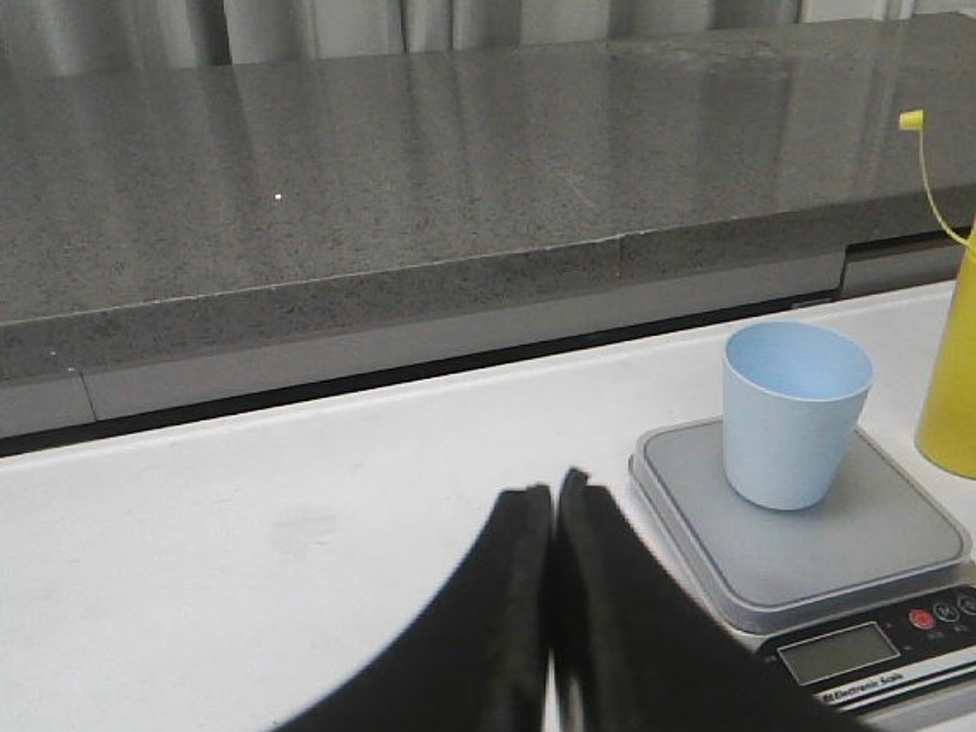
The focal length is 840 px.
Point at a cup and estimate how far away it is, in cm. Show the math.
Pixel: (797, 378)
Opposite edges: (797, 322), (797, 508)
Size in the image = 508 − 322 = 186 px
Real size ≈ 10.0 cm
Distance = focal length × real size / size in the image = 840 × 10.0 / 186 = 45.2 cm
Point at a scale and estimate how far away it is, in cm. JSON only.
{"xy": [858, 593], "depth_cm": 41.7}
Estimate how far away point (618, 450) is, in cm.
56.1
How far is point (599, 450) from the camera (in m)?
0.561
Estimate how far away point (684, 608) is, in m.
0.084
